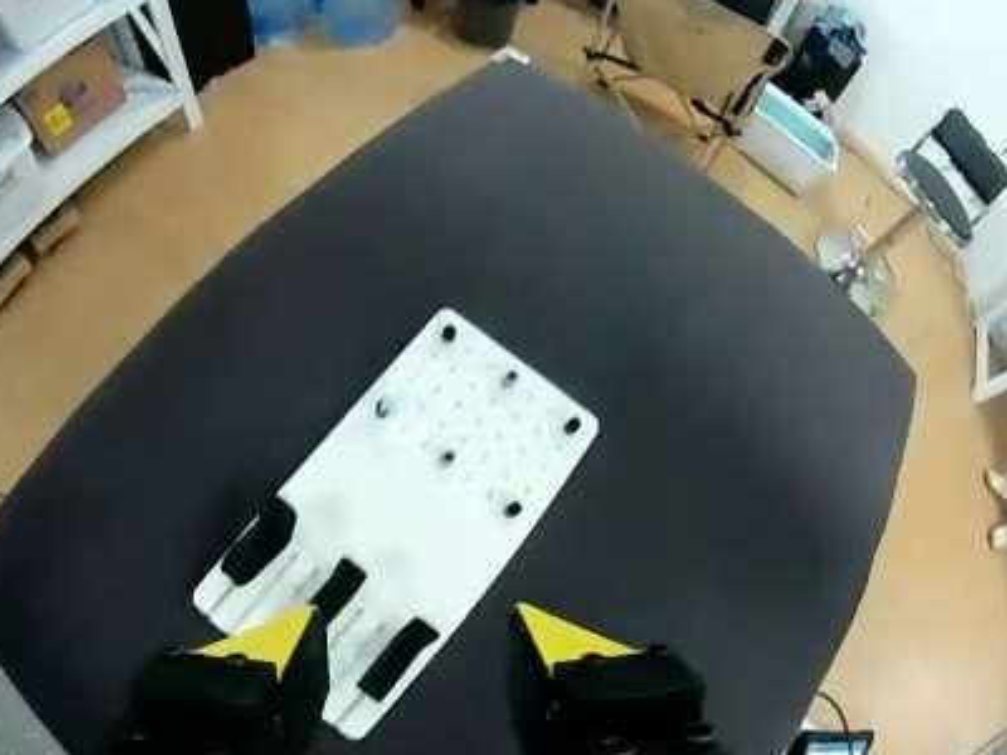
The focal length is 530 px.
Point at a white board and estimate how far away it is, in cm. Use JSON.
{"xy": [434, 476], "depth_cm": 38.4}
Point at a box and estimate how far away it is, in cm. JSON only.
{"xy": [76, 91], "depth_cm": 107.3}
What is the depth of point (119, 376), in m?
0.40
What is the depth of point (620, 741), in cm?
6.6
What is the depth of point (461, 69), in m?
1.58
